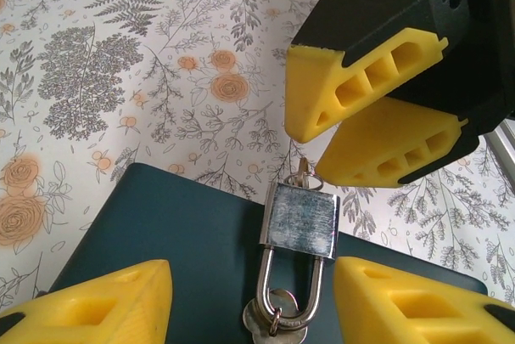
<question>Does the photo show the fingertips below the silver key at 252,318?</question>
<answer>No.</answer>
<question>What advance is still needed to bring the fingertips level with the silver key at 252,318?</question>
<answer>Along where the gripper points, the separation between its tips and the silver key at 252,318 is 1.0 centimeters.</answer>
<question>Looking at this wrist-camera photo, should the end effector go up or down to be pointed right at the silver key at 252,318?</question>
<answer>The gripper, to aim squarely at the silver key at 252,318, must move in the image down.</answer>
